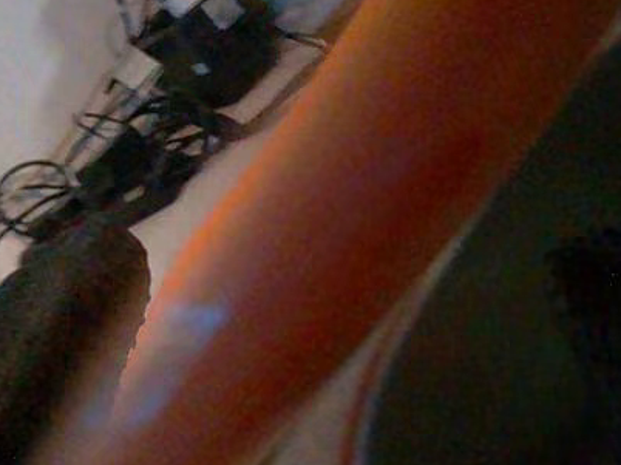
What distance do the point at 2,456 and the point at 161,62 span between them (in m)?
0.708

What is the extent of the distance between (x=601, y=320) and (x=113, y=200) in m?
0.568

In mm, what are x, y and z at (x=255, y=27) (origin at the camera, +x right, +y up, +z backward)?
(-64, 241, -712)

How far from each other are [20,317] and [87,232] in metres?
0.023

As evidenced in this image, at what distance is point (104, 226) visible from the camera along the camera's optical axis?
0.315 feet

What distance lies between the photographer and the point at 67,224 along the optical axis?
0.651 metres

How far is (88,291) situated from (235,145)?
51.9 centimetres

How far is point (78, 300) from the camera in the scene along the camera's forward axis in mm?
78

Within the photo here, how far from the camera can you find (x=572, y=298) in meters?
0.094

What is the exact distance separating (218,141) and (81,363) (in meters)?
0.550

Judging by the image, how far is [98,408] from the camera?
81 millimetres

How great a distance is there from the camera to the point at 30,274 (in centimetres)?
7.9

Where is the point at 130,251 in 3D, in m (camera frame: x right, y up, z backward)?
(-0.028, -0.003, -0.095)

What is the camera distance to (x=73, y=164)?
0.775 meters

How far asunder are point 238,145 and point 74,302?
516 millimetres

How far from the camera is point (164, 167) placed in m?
0.595

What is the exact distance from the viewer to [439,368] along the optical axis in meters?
0.260

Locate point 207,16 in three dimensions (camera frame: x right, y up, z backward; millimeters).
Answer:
(-115, 243, -683)
